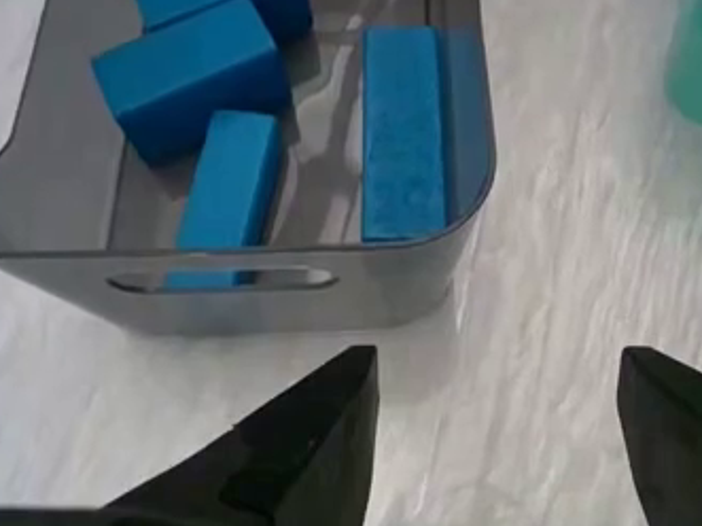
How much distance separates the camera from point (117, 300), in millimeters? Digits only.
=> 199
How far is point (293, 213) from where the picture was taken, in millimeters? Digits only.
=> 256
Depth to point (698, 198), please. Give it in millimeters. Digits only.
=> 245
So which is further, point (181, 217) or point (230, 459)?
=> point (181, 217)
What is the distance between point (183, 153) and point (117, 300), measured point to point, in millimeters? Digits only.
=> 84
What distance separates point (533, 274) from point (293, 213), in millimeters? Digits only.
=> 90
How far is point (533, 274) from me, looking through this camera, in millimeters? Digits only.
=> 238
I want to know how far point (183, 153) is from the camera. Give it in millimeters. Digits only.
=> 265
